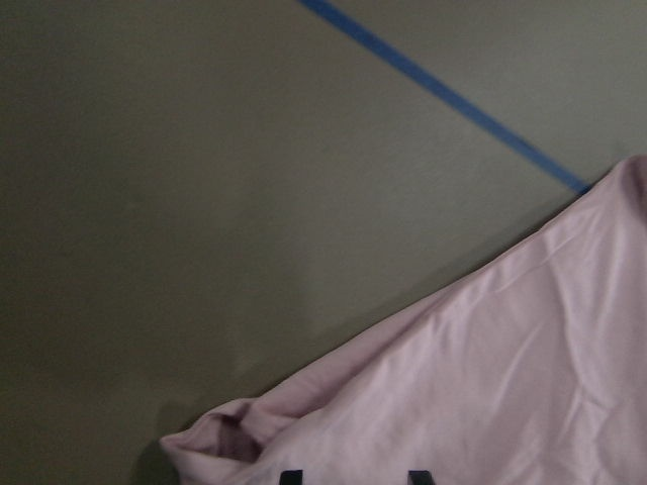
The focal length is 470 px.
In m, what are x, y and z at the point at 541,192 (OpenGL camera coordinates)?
(0.125, 0.030, -0.271)

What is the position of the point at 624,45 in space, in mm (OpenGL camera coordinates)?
(187, 124, -291)

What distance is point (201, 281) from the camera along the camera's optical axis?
0.711 feet

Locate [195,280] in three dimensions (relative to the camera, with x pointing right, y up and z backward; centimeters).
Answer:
(-5.9, -1.6, -21.6)

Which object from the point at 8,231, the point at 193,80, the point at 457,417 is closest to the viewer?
the point at 8,231

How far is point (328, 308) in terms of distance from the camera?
9.13 inches

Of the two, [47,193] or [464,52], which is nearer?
[47,193]

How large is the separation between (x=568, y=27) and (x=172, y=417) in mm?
307

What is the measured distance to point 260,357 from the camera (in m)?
0.221

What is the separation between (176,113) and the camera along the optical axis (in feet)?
0.716

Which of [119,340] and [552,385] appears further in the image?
[552,385]

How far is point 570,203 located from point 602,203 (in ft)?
0.080

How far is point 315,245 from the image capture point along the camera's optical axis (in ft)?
0.761

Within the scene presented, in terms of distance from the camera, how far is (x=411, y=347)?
241 millimetres

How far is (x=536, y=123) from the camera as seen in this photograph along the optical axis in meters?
0.270

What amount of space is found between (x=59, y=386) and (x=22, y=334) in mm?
27

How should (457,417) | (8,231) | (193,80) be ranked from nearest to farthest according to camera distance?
(8,231)
(193,80)
(457,417)

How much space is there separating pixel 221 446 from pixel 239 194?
0.115m

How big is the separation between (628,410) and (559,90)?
19.5 centimetres

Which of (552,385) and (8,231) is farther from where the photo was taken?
(552,385)

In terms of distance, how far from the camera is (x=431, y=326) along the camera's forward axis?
248 mm

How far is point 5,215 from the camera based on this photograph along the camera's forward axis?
198 millimetres

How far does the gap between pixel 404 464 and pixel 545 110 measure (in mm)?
211
